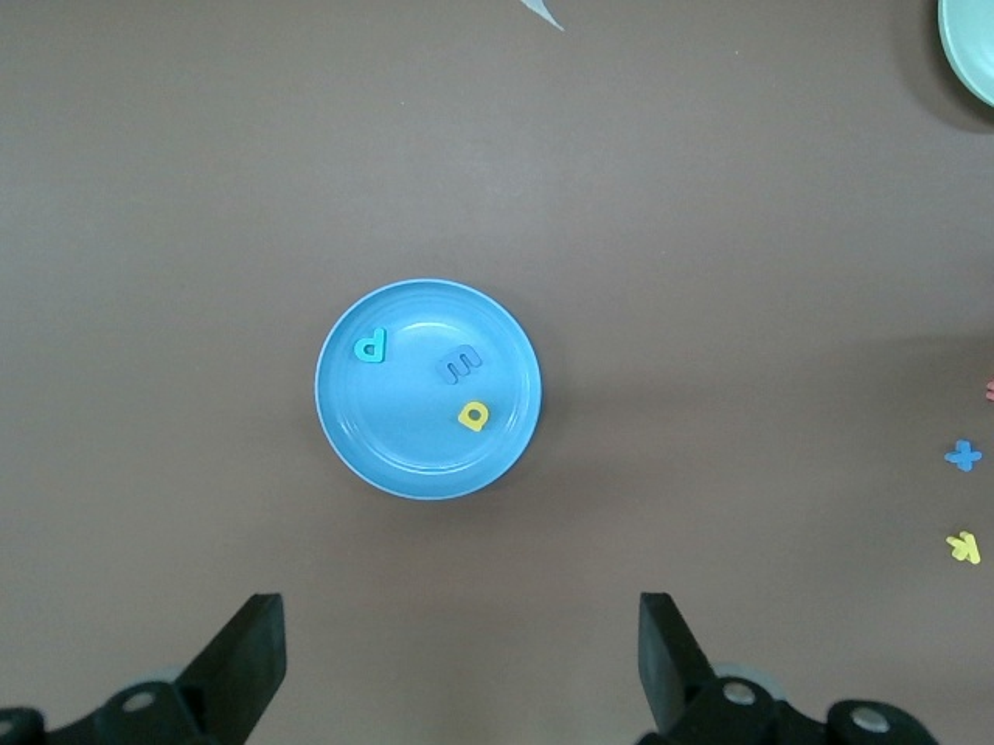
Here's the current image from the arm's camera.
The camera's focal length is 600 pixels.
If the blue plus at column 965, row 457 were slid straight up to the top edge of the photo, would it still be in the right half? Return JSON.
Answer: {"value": "yes"}
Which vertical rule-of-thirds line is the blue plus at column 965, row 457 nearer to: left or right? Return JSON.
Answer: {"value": "right"}
